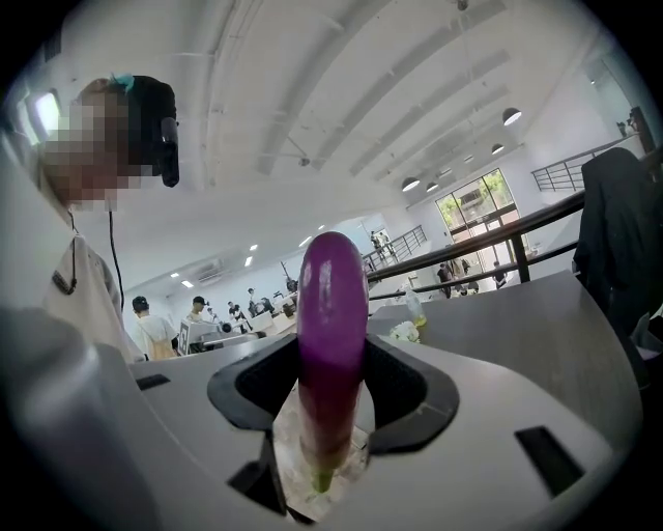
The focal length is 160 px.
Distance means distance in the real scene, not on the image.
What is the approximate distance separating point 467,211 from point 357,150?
4.844 metres

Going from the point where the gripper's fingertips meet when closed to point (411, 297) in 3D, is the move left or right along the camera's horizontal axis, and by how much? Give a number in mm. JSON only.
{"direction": "right", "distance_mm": 387}

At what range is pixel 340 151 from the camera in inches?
131.40

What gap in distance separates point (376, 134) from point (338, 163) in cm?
121.2

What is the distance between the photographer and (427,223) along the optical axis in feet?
18.091

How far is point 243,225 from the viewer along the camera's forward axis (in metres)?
2.648

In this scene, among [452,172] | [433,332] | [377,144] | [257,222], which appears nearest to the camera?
[433,332]

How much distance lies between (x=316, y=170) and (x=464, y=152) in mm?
5058

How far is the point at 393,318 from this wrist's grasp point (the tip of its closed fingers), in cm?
94.4

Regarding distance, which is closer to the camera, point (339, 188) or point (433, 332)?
point (433, 332)

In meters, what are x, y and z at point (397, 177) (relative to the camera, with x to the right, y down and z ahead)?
(2.282, -3.013, 5.005)

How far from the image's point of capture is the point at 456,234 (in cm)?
526.1

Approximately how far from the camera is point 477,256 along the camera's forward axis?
4915 millimetres

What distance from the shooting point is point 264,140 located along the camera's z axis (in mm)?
2159

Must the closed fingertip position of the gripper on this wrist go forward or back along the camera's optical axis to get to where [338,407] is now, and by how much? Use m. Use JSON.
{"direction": "back", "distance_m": 0.022}

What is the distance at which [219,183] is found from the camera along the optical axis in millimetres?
2341

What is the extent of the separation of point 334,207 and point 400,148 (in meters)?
2.662

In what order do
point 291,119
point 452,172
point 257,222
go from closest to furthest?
point 291,119 → point 257,222 → point 452,172

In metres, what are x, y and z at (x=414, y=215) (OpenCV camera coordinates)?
(3.191, -1.839, 5.627)

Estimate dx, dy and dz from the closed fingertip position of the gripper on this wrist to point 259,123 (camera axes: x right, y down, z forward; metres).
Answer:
(-1.123, -2.165, 1.699)

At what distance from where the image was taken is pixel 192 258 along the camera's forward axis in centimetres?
204.1

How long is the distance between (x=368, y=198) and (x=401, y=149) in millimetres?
1787

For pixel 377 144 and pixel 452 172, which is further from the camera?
pixel 452 172

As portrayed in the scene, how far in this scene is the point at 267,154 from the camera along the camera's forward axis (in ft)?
7.795

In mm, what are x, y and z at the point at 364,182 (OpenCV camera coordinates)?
(983, -2567, 4670)

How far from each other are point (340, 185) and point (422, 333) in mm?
4253

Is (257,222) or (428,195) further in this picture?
(428,195)
